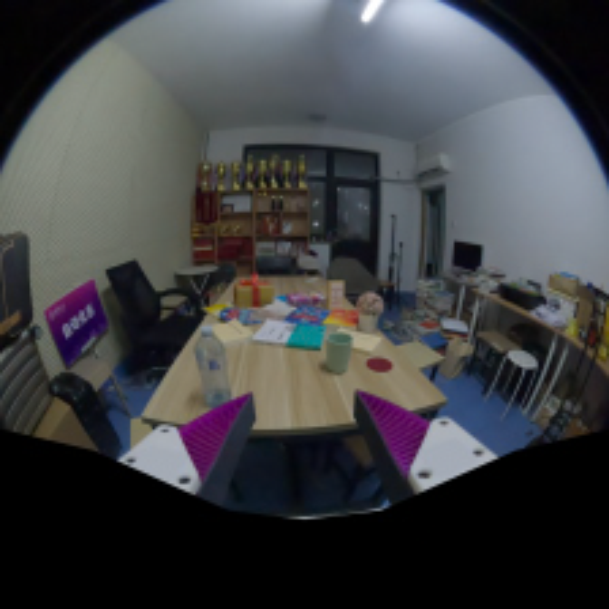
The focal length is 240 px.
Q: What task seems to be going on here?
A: Possibly picking up or tidying tabletop items
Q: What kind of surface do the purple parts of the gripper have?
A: Ridged, with parallel lines
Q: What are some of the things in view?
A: Table, bottle, cup, papers, chairs, trophies, shelves, monitor, stool
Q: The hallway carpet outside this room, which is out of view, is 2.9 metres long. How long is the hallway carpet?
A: The hallway carpet is 2.9 metres long.
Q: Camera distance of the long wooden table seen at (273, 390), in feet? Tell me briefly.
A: Roughly 2.1 ft from the viewpoint.
